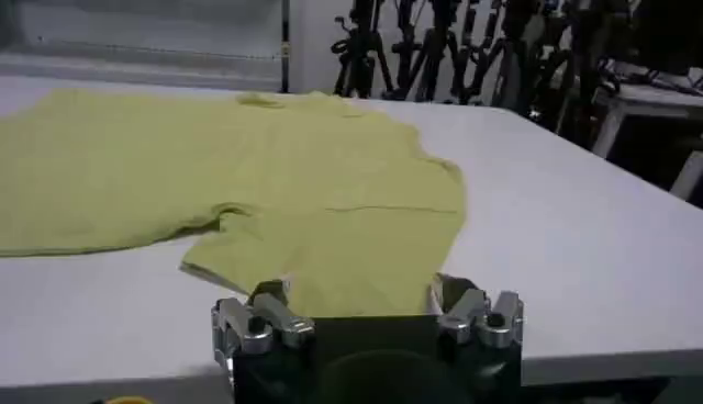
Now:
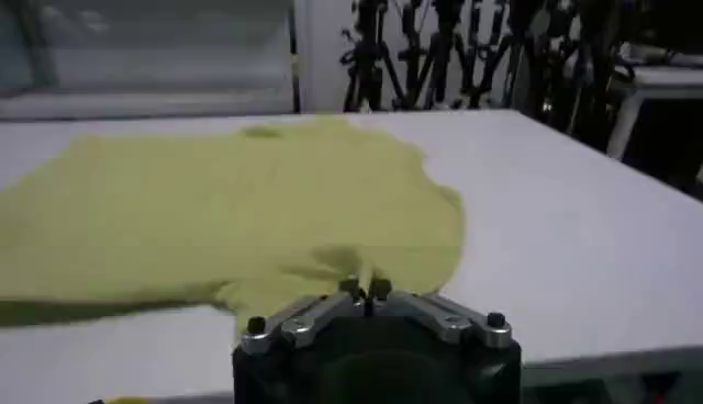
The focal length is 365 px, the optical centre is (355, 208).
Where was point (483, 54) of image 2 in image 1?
[476, 55]
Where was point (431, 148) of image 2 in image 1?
[425, 135]
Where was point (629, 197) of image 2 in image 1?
[626, 193]
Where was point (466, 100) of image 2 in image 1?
[456, 100]
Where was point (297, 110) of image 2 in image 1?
[285, 92]
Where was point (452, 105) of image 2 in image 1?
[443, 102]
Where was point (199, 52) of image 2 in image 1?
[185, 23]
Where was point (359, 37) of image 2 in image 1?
[354, 26]
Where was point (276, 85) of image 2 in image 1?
[265, 65]
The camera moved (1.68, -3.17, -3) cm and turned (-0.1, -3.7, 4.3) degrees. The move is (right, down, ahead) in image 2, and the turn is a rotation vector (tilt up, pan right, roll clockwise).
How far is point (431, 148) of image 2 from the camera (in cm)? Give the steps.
Same point in image 1: (425, 135)
Lens distortion: small
With the camera's turn undone = (425, 135) rotated by (0.1, 3.7, -4.3) degrees = (444, 127)
Disparity in y = 127 − 148 = -21 px
Pixels from centre = 127 − 208 = -81 px
Depth = (focal length × move down − pixels from centre × move ahead) ÷ disparity = (365 × (-3.17) − (-81) × (-3)) ÷ (-21) = (-1157.05 − 243) ÷ (-21) = -1400.05 ÷ (-21) = 66.7 cm
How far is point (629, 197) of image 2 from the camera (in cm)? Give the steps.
Same point in image 1: (626, 193)
Lens distortion: small
With the camera's turn undone = (626, 193) rotated by (0.1, 3.7, -4.3) degrees = (662, 169)
Disparity in x = 662 − 629 = 33 px
Pixels from centre = 662 − 355 = 307 px
Depth = (focal length × move right − pixels from centre × move ahead) ÷ disparity = (365 × 1.68 − 307 × (-3)) ÷ 33 = (613.2 − (-921)) ÷ 33 = 1534.2 ÷ 33 = 46.5 cm
